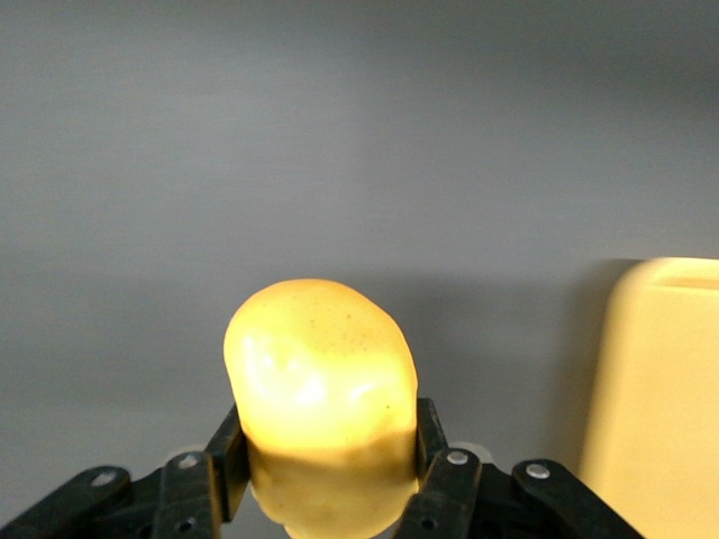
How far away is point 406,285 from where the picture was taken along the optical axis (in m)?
0.313

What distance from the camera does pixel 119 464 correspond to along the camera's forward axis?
32.2 cm

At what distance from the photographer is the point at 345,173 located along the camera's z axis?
0.298 m

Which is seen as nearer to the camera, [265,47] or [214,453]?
[214,453]

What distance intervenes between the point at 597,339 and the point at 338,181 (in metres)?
0.226

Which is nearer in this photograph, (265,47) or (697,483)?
(265,47)

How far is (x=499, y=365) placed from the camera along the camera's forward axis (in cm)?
32.7

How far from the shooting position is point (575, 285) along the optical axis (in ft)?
1.048

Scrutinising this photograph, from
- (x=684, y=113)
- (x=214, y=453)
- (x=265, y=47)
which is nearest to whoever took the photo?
(x=214, y=453)

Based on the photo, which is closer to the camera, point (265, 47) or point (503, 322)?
point (265, 47)

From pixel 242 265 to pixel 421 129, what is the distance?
0.510 ft

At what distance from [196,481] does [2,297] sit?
11.19 inches

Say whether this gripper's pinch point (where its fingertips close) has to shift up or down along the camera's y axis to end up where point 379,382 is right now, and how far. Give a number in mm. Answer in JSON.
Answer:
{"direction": "up", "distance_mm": 30}

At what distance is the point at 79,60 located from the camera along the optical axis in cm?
27.7

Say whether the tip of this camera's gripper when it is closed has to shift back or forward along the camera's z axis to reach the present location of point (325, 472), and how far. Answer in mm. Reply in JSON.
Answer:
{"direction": "back", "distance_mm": 33}

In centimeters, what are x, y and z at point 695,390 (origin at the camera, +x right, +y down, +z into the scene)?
(25.5, 8.9, 33.1)

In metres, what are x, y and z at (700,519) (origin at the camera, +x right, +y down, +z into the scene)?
(0.273, 0.199, 0.352)

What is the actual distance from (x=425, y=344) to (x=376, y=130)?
0.510 ft

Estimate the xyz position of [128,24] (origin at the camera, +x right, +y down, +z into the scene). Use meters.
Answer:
(-0.150, -0.160, 0.275)

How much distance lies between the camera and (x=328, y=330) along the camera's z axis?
13.2cm

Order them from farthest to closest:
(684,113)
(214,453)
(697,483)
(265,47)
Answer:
(697,483), (684,113), (265,47), (214,453)

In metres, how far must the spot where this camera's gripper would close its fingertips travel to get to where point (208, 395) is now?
0.187

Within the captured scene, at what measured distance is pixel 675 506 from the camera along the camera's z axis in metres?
0.348

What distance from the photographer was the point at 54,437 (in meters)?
0.316

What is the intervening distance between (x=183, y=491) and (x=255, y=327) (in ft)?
0.156

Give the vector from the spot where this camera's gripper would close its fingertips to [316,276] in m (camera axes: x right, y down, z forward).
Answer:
(-0.023, -0.061, 0.144)

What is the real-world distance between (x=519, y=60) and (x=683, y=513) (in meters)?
0.376
